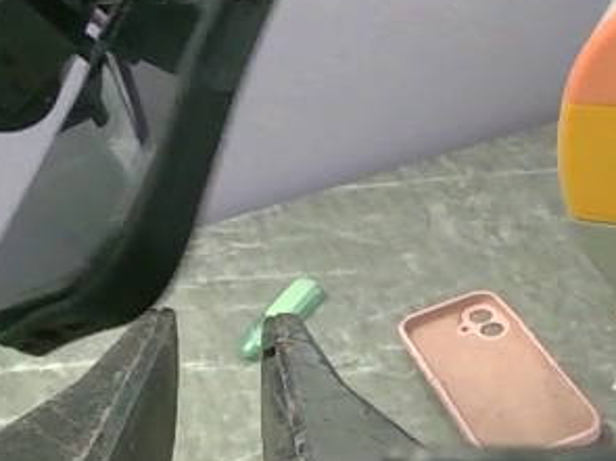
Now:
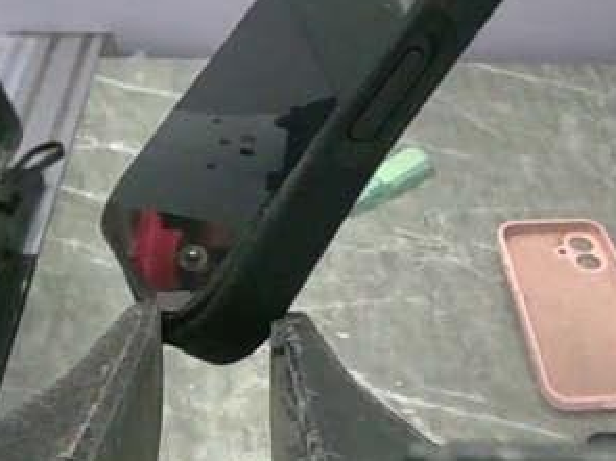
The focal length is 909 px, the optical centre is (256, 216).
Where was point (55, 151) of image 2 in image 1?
out of view
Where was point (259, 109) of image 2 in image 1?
moved
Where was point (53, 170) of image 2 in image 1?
out of view
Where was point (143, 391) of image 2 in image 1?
on the gripper
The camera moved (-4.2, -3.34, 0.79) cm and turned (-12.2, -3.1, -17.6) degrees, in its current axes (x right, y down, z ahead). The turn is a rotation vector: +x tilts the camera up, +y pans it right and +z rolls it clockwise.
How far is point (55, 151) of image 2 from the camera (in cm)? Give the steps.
In image 1: out of view, so can't triangulate
Estimated depth ~ 69.6 cm
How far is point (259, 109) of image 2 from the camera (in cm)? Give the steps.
In image 1: it moved, so can't triangulate
Estimated depth ~ 16.3 cm
